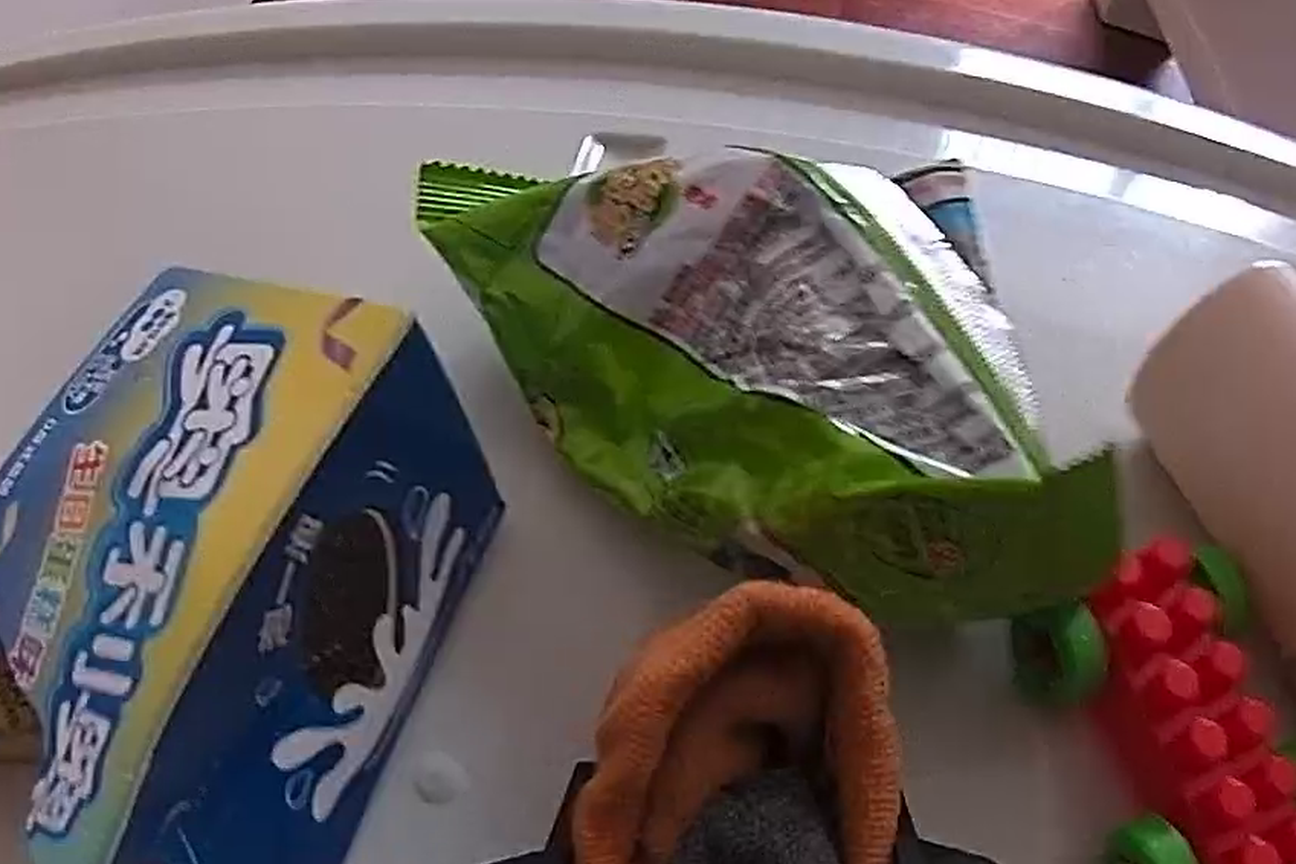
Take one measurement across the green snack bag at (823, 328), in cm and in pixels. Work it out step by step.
Real size ≈ 6.6 cm
Endpoints: (604, 490), (944, 240)
Apparent size = sqrt((944 - 604)^2 + (490 - 240)^2) = 422 px
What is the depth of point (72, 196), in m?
0.196
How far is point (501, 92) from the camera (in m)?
0.221
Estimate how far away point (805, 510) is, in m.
0.117
